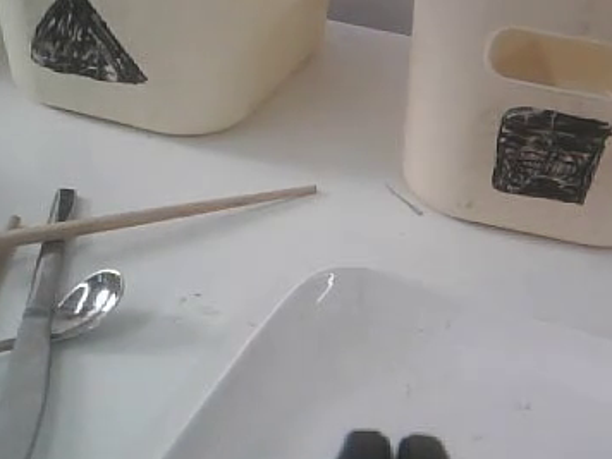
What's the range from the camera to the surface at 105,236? 45.5 centimetres
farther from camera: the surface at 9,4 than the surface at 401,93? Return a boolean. false
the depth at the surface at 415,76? 45.8 centimetres
